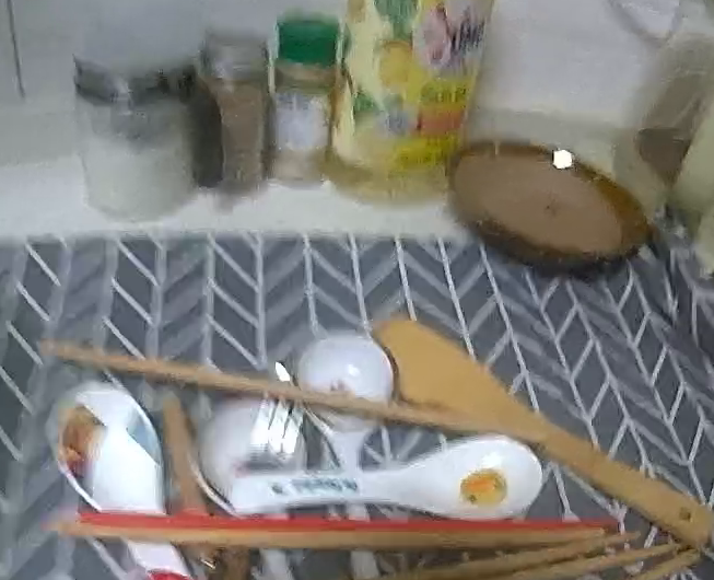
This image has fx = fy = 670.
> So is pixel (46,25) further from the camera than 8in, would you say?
Yes.
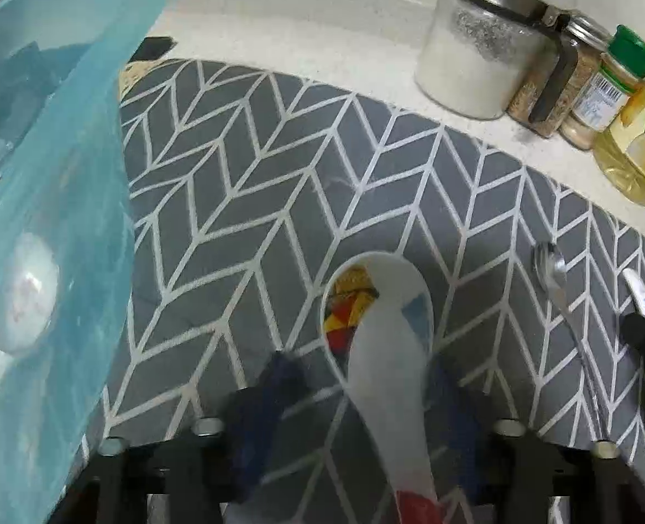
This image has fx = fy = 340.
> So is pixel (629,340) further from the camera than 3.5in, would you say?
Yes.
